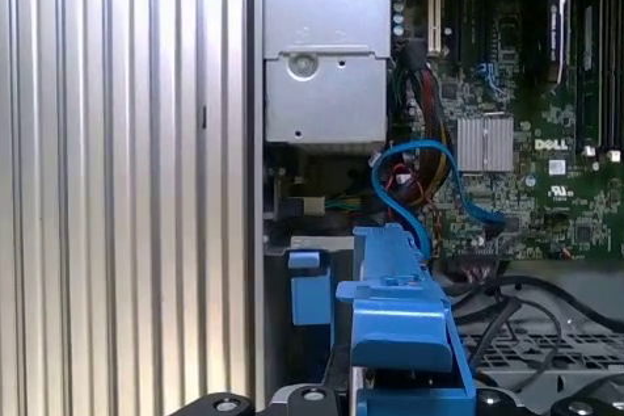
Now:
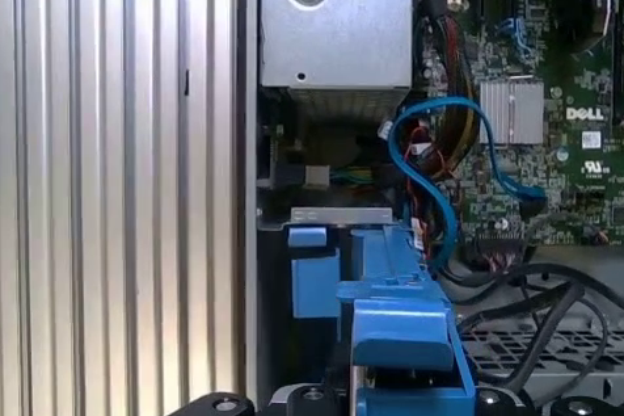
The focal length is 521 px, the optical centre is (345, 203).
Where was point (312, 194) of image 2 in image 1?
[311, 219]
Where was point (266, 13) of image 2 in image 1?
[270, 83]
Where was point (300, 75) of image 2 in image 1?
[297, 133]
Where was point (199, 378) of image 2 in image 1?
[216, 377]
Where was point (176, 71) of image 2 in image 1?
[195, 109]
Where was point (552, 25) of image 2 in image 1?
[521, 68]
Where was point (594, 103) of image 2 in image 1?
[559, 134]
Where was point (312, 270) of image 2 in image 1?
[308, 287]
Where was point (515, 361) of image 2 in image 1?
[485, 361]
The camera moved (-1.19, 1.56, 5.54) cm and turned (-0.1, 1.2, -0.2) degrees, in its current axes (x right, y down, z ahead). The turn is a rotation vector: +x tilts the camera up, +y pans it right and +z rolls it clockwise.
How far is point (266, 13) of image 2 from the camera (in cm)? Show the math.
Match in image 1: (270, 83)
Lens distortion: small
With the camera's turn undone = (270, 83) rotated by (0.1, -1.2, 0.2) degrees = (259, 81)
Disparity in y = 81 - 13 = 68 px
Pixels from centre = 81 - 203 = -122 px
Depth = (focal length * move down - pixels from centre * move ahead) / disparity = (521 * 1.56 - (-122) * 5.54) / 68 = (812.76 - (-675.88)) / 68 = 1488.64 / 68 = 21.9 cm
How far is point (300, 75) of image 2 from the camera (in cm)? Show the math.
Match in image 1: (297, 133)
Lens distortion: small
With the camera's turn undone = (297, 133) rotated by (0.1, -1.2, 0.2) degrees = (286, 132)
Disparity in y = 132 - 75 = 57 px
Pixels from centre = 132 - 203 = -71 px
Depth = (focal length * move down - pixels from centre * move ahead) / disparity = (521 * 1.56 - (-71) * 5.54) / 57 = (812.76 - (-393.34)) / 57 = 1206.1 / 57 = 21.2 cm
